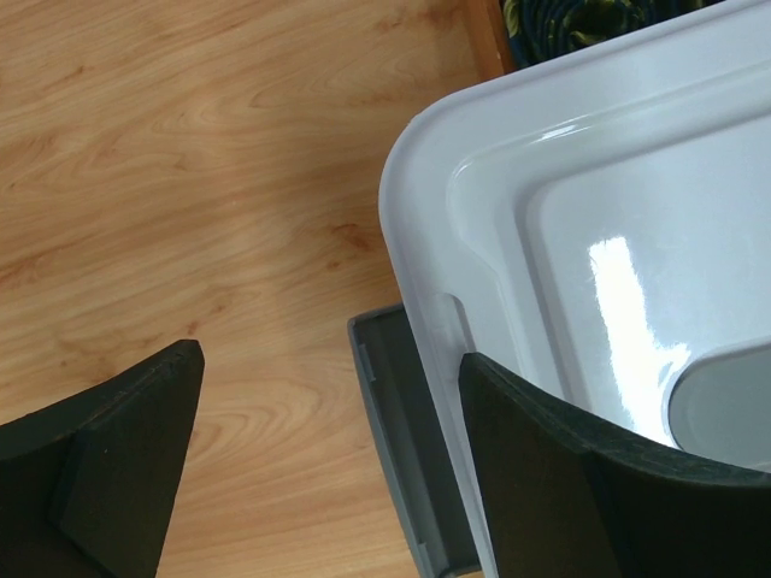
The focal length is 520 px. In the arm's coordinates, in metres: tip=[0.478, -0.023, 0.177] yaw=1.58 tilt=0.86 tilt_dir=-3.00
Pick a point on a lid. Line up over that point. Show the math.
Lid: pixel (607, 199)
Going straight down, the gripper lands at: (343, 345)
Error right in the picture ~ 0.076 m
Error up in the picture ~ 0.045 m
Picture right, in the arm's axes = (cos(yaw), sin(yaw)) = (cos(1.58), sin(1.58)) = (-0.009, 1.000)
Picture up, in the arm's axes = (-sin(yaw), cos(yaw)) = (-1.000, -0.009)
Move = error right * picture right + error up * picture up = 0.076 * (-0.009, 1.000) + 0.045 * (-1.000, -0.009) = (-0.046, 0.076) m
New position = tip + move = (0.478, -0.023) + (-0.046, 0.076) = (0.432, 0.053) m
Distance to move = sqrt((-0.046)**2 + 0.076**2) = 0.089 m
Lined up to begin with (within 0.02 m)? 0.089 >= 0.02, so no
